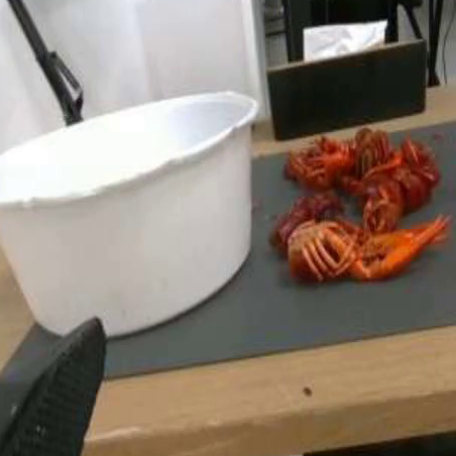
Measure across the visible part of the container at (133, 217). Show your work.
True size ≈ 18.2 cm
Edges: (8, 260), (249, 179)
Size in the image = √((249 - 8)² + (260 - 179)²) = 254 px
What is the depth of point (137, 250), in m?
0.332
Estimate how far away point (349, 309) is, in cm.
34.0
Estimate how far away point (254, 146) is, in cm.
72.8
